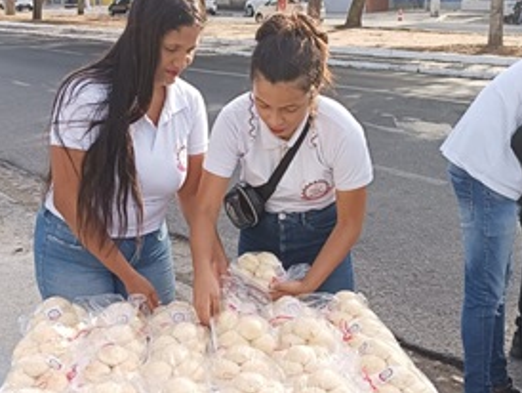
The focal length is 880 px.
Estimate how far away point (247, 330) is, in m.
2.309
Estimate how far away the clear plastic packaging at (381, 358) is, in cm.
217.0
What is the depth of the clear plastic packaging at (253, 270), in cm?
266.2
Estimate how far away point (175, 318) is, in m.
2.453
